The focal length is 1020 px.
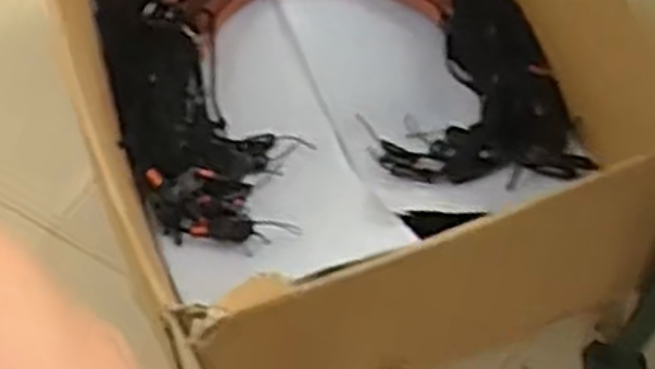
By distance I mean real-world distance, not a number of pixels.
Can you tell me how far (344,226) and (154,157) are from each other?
0.833 feet

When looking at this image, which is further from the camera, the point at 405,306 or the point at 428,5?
the point at 428,5

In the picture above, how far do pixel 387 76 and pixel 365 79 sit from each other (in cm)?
2.9

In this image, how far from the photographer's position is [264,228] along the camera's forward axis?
1144 mm

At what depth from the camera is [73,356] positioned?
188mm

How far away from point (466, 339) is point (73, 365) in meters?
0.920

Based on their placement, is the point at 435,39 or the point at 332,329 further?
the point at 435,39

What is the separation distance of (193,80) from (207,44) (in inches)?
2.20

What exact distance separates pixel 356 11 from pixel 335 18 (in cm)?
2.9

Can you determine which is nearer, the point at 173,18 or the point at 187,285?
the point at 187,285

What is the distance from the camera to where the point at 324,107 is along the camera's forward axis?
51.09 inches

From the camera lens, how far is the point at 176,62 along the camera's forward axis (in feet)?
4.171

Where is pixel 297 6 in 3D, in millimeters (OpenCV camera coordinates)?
(-39, -230, 1312)

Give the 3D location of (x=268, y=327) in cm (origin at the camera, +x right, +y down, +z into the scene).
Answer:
(-5.2, 12.6, 89.6)

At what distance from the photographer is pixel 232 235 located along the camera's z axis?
3.754 feet

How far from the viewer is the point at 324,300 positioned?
903 mm

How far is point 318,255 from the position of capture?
1104 mm

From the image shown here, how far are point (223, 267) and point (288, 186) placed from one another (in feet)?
0.479

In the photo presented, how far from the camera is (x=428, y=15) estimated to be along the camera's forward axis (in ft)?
4.247

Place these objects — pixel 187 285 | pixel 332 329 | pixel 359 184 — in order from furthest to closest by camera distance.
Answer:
pixel 359 184
pixel 187 285
pixel 332 329

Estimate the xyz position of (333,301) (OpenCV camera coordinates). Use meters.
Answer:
(0.005, 0.105, 0.912)

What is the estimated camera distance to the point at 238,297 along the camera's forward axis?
0.860 metres

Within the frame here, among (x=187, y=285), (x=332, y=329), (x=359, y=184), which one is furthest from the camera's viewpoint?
(x=359, y=184)
